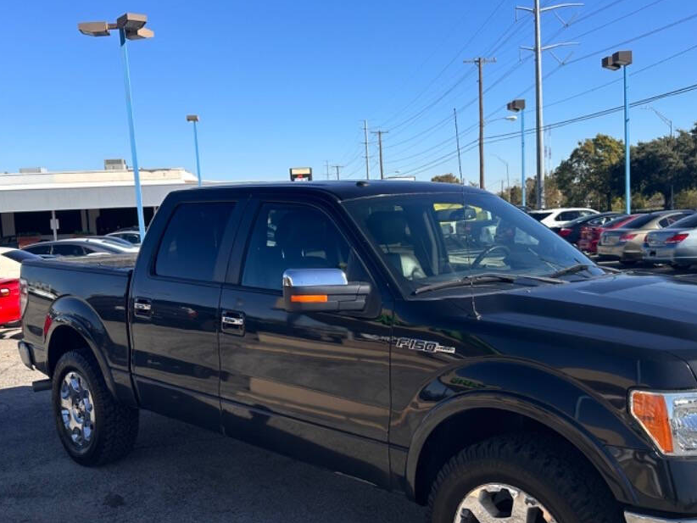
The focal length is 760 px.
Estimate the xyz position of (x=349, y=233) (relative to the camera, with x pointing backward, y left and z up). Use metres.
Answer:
(-3.75, -0.01, 0.14)

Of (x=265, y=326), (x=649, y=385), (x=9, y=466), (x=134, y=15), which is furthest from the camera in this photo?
(x=134, y=15)

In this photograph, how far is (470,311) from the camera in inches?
125

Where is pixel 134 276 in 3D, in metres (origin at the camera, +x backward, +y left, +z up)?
(-5.06, 1.41, -0.10)

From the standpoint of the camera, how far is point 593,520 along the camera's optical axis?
2.68m

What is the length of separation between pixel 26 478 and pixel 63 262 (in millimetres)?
1650

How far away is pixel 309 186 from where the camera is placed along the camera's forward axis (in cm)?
412

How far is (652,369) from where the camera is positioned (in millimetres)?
2594

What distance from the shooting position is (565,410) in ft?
8.98

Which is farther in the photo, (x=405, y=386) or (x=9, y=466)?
(x=9, y=466)

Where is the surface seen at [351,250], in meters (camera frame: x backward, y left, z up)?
(-3.72, -0.02, 0.05)

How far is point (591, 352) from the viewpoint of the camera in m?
2.74

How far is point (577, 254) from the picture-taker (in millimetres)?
4353

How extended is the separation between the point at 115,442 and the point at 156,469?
1.13 feet

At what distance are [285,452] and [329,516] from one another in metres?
0.74

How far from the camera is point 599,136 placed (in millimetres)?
57920

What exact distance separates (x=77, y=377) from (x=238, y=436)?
1836 mm

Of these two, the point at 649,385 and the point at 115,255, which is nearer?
the point at 649,385

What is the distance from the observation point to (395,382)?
3.34 metres

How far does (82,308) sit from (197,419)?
56.9 inches

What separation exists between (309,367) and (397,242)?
751mm

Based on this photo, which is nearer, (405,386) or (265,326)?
(405,386)

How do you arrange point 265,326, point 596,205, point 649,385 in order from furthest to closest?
point 596,205
point 265,326
point 649,385
